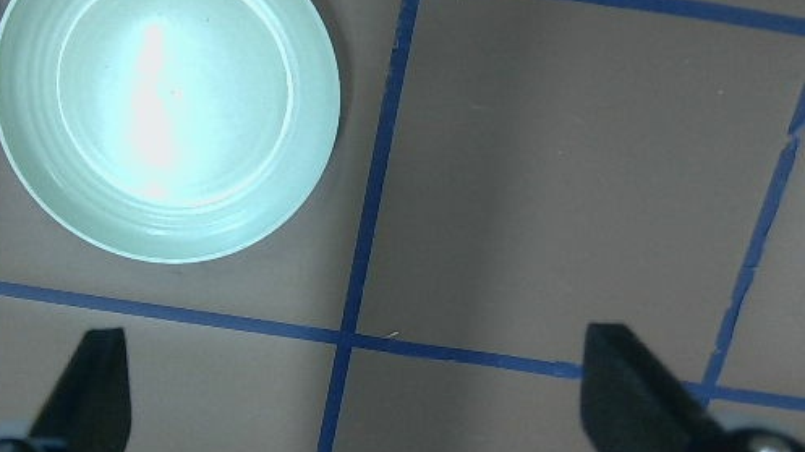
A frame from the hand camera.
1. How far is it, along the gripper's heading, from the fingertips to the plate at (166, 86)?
The plate at (166, 86) is 29.3 centimeters ahead.
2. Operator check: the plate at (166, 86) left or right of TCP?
For the plate at (166, 86), it's left.
